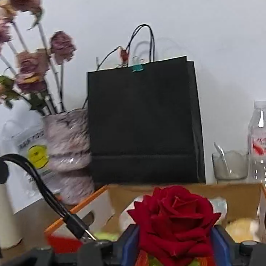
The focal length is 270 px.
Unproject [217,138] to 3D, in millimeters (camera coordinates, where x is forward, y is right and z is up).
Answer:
(623, 201, -12)

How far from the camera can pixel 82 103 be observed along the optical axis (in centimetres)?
75.1

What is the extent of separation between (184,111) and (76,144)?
0.281 m

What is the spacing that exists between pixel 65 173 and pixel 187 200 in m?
0.579

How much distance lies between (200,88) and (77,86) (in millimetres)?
343

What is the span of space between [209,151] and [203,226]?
0.531m

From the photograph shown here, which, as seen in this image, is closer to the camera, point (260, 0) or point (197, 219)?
point (197, 219)

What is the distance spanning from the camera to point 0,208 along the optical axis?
0.464 metres

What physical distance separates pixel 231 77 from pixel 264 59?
93 millimetres

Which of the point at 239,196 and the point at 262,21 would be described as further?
the point at 262,21

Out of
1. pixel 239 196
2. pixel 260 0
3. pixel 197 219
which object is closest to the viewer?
pixel 197 219

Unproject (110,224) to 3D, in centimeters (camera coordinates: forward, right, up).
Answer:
(53.1, -4.9, -18.5)

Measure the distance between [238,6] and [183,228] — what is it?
0.597 metres

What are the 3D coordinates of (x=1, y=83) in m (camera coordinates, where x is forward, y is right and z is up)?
(0.611, -0.334, 0.132)

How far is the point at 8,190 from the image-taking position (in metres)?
0.492

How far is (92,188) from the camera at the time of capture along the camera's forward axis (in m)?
0.698

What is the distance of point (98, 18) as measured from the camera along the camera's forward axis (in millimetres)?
697

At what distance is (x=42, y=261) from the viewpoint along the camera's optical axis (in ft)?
0.258

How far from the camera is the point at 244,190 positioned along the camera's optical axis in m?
0.469

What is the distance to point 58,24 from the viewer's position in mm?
750

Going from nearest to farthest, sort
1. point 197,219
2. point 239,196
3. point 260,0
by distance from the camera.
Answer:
point 197,219 → point 239,196 → point 260,0

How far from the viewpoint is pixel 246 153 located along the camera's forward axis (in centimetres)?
59.2

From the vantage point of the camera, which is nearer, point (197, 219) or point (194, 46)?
point (197, 219)
